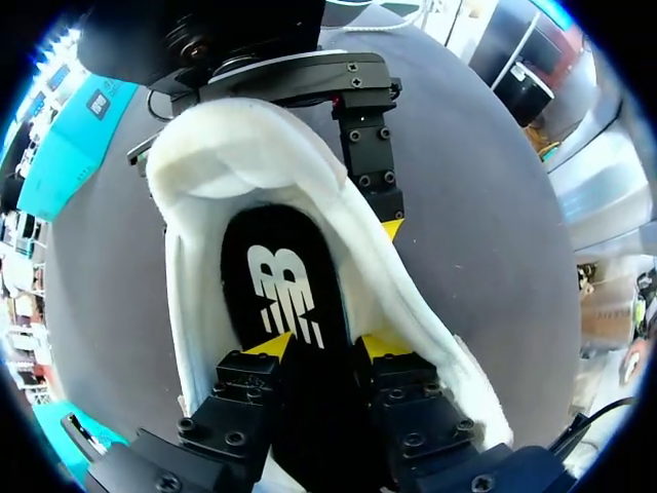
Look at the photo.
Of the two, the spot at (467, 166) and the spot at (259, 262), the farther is the spot at (467, 166).
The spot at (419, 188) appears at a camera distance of 0.160m.
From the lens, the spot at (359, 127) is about 0.079m away.
